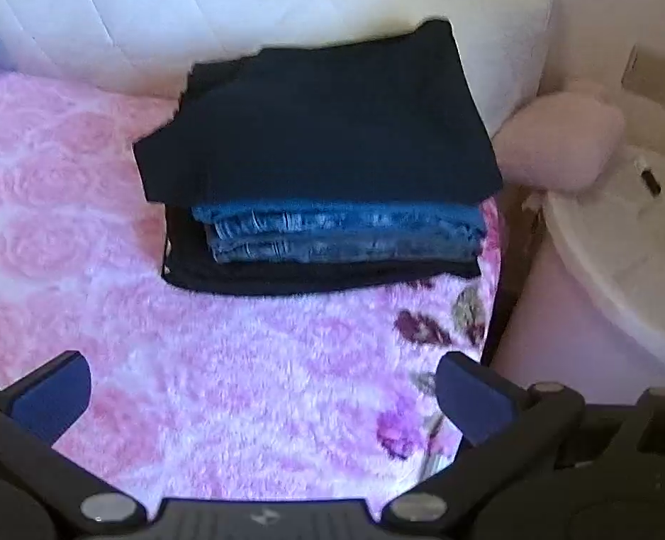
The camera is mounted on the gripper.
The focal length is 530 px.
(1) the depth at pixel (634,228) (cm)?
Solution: 70 cm
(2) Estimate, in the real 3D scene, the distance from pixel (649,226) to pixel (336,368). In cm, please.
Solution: 54 cm
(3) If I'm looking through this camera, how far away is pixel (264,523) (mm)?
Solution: 63 mm
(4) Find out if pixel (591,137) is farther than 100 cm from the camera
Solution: no
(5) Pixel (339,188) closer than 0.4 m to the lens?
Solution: no
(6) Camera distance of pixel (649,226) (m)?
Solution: 0.71 m
